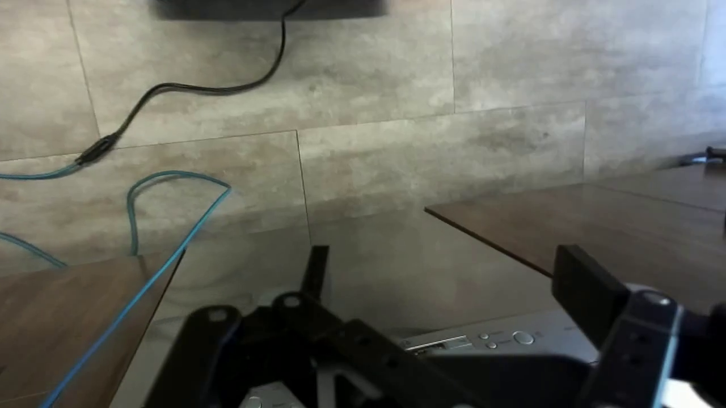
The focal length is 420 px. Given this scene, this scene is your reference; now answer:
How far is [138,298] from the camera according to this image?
0.715 meters

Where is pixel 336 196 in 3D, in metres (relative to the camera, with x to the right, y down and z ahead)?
(-0.087, -0.029, 1.197)

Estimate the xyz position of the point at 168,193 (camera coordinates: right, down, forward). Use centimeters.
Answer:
(-51.6, -3.5, 108.7)

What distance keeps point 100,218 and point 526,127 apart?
1.220m

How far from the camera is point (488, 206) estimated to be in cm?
102.5

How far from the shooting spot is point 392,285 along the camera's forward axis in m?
0.652

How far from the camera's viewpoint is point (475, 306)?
0.567 meters

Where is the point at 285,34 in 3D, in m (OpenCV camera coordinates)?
(-0.207, -0.444, 1.069)

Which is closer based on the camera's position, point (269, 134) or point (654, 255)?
point (654, 255)

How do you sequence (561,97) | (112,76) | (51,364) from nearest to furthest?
(51,364), (112,76), (561,97)

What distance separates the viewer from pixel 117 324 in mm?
628

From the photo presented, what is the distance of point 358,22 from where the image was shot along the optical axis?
110.3cm

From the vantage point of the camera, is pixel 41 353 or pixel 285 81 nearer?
pixel 41 353

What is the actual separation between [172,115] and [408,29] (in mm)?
661

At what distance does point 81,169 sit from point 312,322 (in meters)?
1.149

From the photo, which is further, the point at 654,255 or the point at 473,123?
the point at 473,123

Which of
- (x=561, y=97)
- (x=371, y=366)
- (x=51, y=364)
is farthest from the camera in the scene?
(x=561, y=97)

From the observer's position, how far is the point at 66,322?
653 millimetres

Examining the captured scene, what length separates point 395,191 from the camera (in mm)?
1234

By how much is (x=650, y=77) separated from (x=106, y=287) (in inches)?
63.18

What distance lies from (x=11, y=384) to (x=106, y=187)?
644mm

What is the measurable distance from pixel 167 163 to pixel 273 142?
27.3 cm

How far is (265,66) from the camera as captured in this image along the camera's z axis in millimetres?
1074
